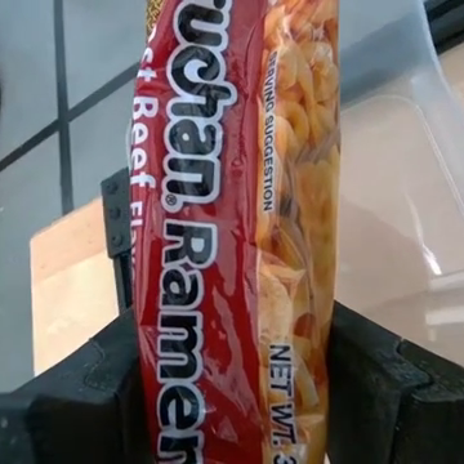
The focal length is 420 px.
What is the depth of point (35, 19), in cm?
219.8
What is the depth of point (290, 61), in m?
0.069
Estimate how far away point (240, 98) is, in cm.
6.9
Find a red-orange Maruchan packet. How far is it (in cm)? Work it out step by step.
Pixel: (235, 193)
Edge pixels: (132, 232), (337, 232)
Size in pixels = 337 - 132 = 205 px
True size ≈ 3.5 cm
Distance from the camera = focal length * true size / size in pixels = 420 * 3.5 / 205 = 7.2 cm
